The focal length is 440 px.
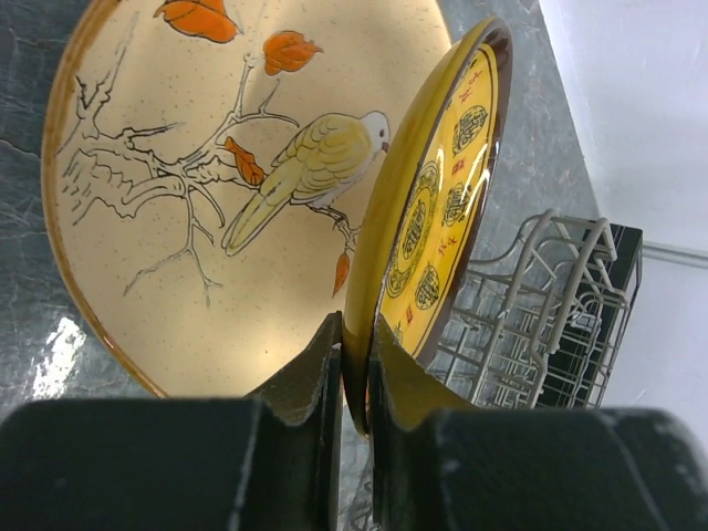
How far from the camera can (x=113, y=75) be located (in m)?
0.106

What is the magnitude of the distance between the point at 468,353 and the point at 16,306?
372 millimetres

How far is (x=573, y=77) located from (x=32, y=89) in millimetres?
499

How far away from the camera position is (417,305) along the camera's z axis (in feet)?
0.685

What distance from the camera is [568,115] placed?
490mm

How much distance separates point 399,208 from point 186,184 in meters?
0.072

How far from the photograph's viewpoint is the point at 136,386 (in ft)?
0.550

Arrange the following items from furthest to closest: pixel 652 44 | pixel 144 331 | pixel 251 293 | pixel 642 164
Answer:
pixel 642 164 > pixel 652 44 > pixel 251 293 > pixel 144 331

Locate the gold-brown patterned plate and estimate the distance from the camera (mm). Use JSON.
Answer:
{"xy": [437, 210], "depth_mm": 198}

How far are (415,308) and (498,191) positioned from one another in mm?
223

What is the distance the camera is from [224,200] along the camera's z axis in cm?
15.1

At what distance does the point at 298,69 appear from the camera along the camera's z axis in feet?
0.530

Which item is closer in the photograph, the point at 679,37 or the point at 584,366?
the point at 679,37

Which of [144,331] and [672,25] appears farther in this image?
[672,25]

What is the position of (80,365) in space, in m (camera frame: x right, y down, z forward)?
(-0.097, 0.034, 0.149)

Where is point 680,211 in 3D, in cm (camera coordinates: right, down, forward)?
(54.4, -9.4, 72.8)

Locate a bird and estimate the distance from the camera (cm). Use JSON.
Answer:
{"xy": [321, 160], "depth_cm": 18.5}

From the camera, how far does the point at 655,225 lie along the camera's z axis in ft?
2.709

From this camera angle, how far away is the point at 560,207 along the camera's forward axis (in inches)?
21.85
